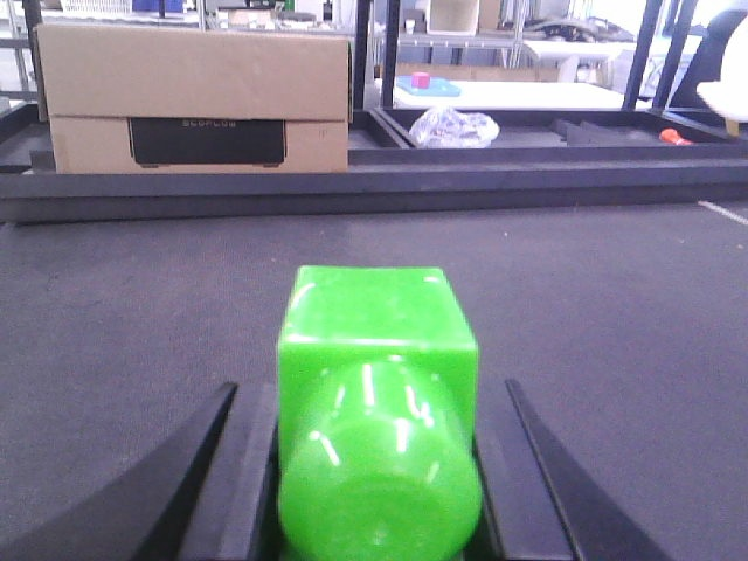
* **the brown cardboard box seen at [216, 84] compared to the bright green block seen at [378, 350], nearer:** the bright green block
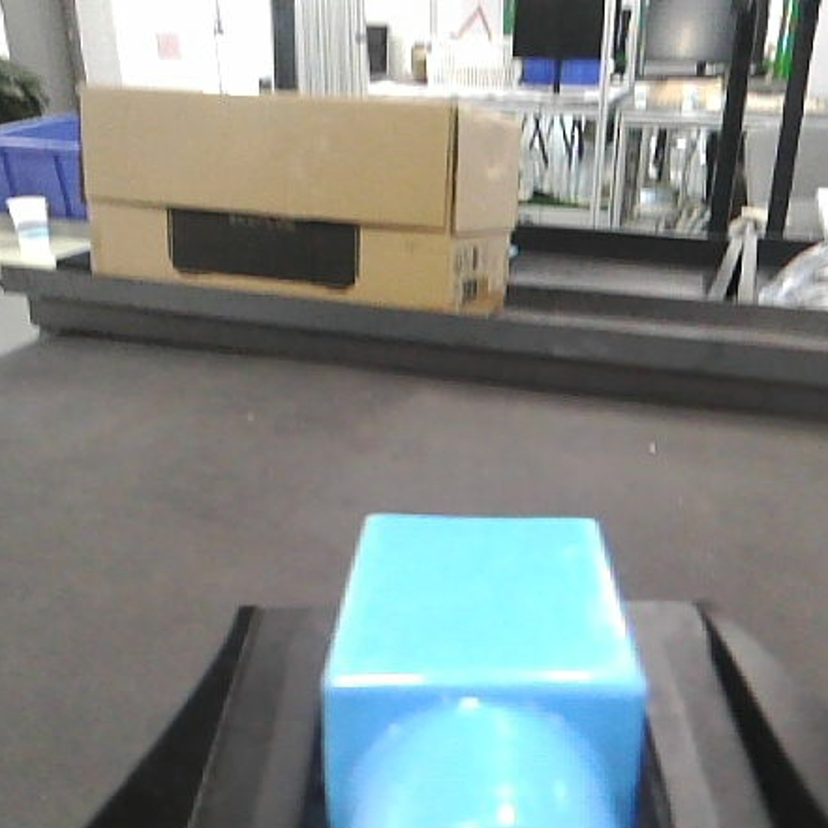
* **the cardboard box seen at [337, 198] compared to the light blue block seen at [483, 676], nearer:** the light blue block
